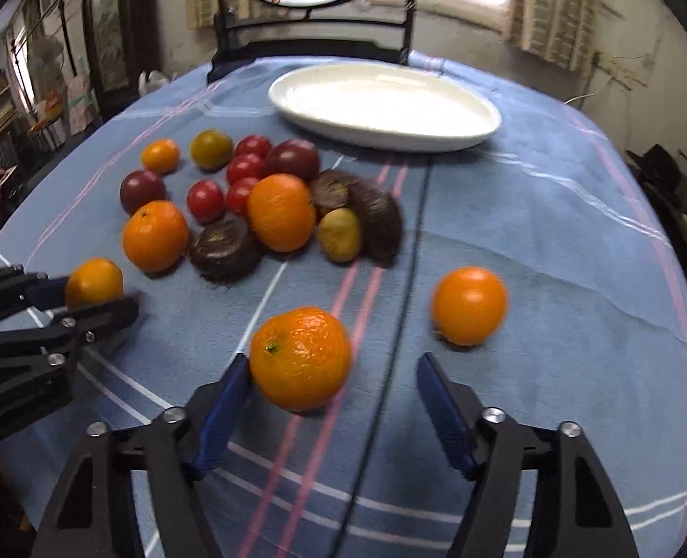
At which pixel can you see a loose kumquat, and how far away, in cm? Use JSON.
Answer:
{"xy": [469, 305], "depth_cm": 11.9}

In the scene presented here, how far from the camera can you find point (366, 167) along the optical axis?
22.1 centimetres

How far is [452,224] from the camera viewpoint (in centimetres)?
18.5

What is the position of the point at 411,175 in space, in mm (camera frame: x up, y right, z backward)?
(82, 54, -216)

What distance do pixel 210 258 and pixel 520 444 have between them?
0.157m

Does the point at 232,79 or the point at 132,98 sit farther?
the point at 132,98

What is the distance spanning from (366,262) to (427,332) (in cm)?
5.4

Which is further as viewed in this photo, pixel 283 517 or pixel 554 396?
pixel 554 396

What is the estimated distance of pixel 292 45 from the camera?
1.268 feet

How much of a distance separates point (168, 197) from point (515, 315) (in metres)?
0.268

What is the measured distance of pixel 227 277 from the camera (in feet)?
0.500

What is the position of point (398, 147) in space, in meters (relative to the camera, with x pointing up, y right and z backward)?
(0.105, 0.044, -0.212)

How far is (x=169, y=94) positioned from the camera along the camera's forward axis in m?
0.365

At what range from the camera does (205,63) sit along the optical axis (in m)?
1.021

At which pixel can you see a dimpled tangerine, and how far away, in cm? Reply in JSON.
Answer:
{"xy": [301, 358], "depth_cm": 9.4}

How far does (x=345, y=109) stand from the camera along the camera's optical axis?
282 mm

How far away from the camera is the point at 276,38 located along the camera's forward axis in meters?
0.381

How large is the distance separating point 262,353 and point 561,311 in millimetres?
176

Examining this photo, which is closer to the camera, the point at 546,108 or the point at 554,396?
the point at 554,396
